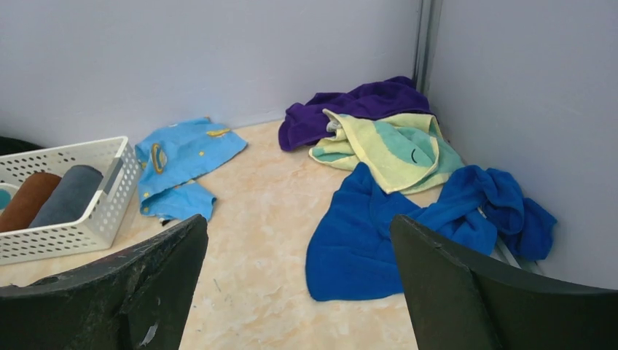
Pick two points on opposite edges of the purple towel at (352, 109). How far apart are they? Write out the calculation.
Physical size: about 29.3 cm
Edges: (279, 128), (418, 92)
Apparent size = sqrt((418 - 279)^2 + (128 - 92)^2) = 144 px
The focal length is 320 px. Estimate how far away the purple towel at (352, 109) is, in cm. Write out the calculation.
Depth = focal length * physical size / apparent size = 320 * 29.3 / 144 = 65.1 cm
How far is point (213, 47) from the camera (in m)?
0.61
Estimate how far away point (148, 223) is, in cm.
54.1
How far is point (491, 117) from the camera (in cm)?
48.0
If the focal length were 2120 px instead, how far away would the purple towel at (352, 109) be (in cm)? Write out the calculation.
Depth = focal length * physical size / apparent size = 2120 * 29.3 / 144 = 431.4 cm
